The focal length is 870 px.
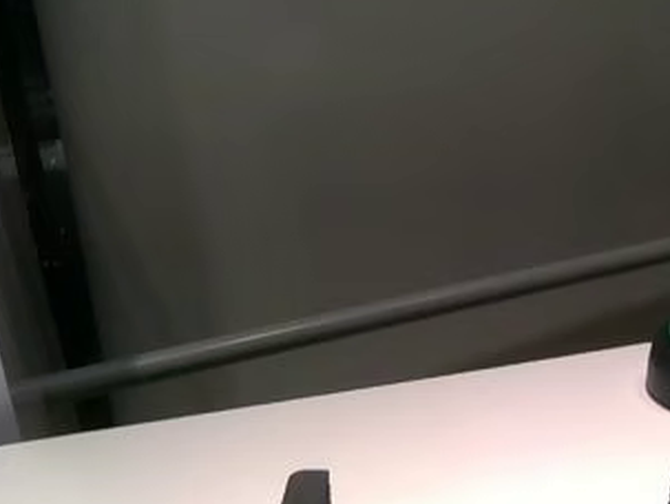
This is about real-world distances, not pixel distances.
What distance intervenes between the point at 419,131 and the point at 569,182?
0.196 meters

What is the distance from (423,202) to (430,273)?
8.2cm

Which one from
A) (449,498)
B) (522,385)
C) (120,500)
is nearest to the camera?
(449,498)

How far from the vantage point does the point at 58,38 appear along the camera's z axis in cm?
82.7

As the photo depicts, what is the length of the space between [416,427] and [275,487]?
0.269 ft

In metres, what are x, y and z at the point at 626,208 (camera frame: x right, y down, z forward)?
(0.350, -0.052, 1.006)

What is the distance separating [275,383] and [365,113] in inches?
12.00

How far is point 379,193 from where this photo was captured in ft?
3.024

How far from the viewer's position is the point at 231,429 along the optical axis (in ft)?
1.558

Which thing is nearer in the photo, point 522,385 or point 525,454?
point 525,454

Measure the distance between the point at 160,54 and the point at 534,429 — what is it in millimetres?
562

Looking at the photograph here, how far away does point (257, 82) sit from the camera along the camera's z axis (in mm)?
866

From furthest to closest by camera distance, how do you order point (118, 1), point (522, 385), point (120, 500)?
1. point (118, 1)
2. point (522, 385)
3. point (120, 500)

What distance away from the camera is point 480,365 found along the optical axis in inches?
39.63

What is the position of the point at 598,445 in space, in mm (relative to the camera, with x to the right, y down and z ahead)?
(127, 93, 404)

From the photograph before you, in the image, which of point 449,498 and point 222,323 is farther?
point 222,323

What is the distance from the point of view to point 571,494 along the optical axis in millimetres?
368

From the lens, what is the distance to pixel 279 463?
43.3cm

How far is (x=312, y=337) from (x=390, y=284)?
20.6cm

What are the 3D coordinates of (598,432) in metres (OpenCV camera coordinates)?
(0.130, 0.090, 0.416)

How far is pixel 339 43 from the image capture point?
0.873 metres

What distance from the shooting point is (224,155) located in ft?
2.877
